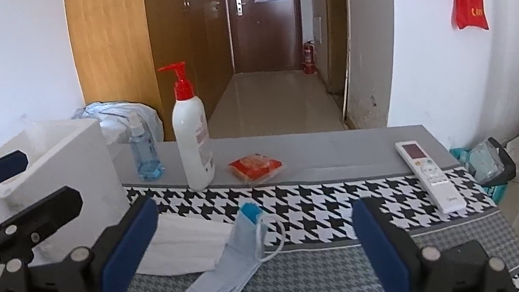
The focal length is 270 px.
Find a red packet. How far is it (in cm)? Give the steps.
Location: (254, 166)
Endpoints: (235, 175), (277, 160)
Apparent size = √((277 - 235)² + (175 - 160)²) = 45 px
Physical size ≈ 7.3 cm
Depth = focal length · physical size / apparent size = 270 · 7.3 / 45 = 43.8 cm
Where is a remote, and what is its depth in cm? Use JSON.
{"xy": [429, 172], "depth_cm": 35.3}
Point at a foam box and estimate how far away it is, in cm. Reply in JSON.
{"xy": [80, 159], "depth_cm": 26.5}
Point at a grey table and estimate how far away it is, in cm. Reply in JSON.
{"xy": [340, 149], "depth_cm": 48.5}
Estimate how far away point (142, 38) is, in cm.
131.8
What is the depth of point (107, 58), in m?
1.377
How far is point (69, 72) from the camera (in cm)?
134.6
